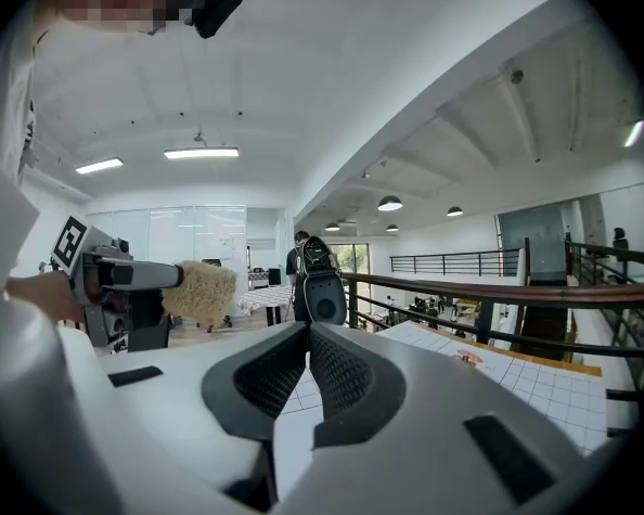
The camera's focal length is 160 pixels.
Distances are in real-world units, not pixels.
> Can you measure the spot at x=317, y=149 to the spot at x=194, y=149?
1.95 metres
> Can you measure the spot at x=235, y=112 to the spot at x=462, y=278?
8.34 metres
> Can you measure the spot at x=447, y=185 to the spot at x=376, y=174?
3.07 metres
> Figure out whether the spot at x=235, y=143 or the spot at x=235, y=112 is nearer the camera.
the spot at x=235, y=112
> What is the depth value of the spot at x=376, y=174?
4.40 metres
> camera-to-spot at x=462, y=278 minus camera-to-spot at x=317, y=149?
3.03 metres
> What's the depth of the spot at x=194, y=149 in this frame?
1.79 metres
